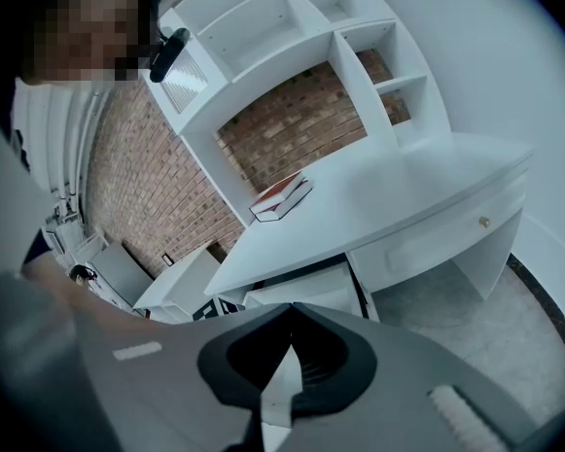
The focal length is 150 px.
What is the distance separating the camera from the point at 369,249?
0.228 metres

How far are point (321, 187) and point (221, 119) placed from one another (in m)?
0.588

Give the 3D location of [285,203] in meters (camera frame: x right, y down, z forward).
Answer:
(0.010, -0.080, 0.515)

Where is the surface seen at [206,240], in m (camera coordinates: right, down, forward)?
(-0.648, 0.122, 1.181)

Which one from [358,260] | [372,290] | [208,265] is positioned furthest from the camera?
[208,265]

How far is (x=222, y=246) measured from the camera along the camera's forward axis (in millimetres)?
1180

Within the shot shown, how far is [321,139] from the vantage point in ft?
2.297

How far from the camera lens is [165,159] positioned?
2.870ft

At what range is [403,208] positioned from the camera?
21.0 centimetres

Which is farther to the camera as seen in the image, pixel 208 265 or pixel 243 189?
pixel 208 265

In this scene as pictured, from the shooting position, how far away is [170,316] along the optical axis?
87.6 cm

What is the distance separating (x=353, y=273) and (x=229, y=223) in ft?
3.070

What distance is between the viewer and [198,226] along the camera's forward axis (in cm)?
111.7

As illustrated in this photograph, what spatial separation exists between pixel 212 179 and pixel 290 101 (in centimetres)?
55.4

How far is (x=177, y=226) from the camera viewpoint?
1162 millimetres

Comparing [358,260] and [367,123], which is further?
[367,123]

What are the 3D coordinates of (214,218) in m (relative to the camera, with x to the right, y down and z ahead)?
(-0.512, -0.060, 1.057)

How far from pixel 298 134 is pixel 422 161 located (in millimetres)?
606

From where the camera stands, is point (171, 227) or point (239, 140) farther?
point (171, 227)

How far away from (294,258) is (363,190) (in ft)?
0.825

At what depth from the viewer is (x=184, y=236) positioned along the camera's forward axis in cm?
120.4

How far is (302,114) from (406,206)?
2.341 ft

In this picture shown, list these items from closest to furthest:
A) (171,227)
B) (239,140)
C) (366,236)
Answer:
(366,236)
(239,140)
(171,227)
